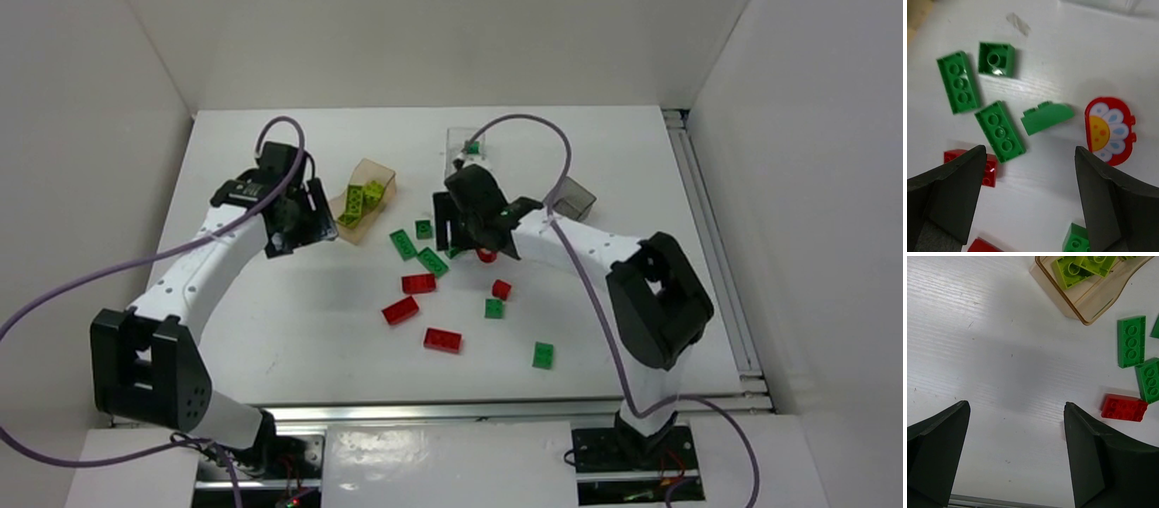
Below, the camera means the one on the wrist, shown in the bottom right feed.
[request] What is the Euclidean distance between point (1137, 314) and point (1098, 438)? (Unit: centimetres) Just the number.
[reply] 25
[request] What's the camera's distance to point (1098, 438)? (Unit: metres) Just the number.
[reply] 0.08
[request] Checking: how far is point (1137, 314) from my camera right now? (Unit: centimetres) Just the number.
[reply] 27
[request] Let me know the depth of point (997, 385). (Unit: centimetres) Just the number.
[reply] 27
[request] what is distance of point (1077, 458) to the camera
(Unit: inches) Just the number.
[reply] 4
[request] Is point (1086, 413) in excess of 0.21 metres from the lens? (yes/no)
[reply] no
